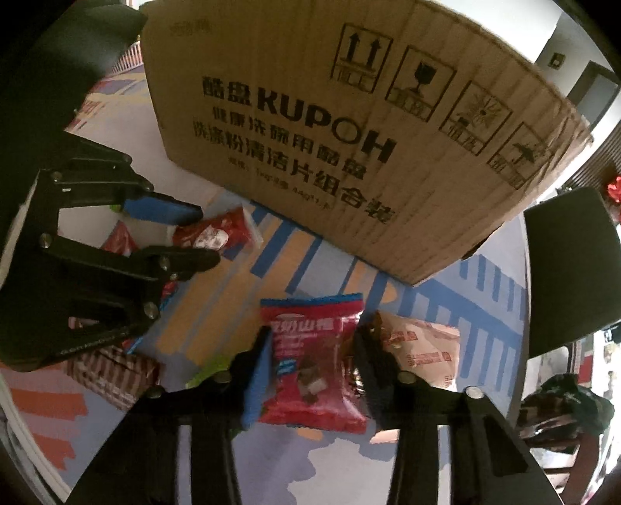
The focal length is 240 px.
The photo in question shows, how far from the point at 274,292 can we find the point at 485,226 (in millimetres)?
123

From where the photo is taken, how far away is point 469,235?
0.307 feet

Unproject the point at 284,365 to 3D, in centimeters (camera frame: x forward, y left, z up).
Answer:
(10.7, 1.4, -4.7)

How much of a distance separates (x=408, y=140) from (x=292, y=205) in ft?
0.29

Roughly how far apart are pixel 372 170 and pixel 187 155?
0.14m

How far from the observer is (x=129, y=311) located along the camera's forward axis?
72mm

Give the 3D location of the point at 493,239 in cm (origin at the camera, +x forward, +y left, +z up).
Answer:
(20.3, -19.3, 3.0)

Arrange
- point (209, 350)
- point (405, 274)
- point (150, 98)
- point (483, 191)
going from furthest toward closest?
point (150, 98) > point (405, 274) > point (209, 350) > point (483, 191)

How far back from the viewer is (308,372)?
4.11 inches

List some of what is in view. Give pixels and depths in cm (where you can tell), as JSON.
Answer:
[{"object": "dark chair", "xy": [571, 264]}, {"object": "box", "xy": [349, 136], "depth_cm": 8.5}, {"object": "striped packet", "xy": [113, 369]}, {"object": "tan packet", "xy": [423, 350], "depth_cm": 11.7}]

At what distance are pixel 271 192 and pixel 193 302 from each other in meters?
0.09

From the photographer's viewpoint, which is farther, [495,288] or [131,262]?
[495,288]

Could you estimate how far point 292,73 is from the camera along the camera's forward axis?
69mm

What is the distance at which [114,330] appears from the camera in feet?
0.20

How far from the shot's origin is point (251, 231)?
0.496 ft

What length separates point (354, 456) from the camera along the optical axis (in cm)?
11.3

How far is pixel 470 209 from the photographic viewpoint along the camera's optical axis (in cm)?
8.3
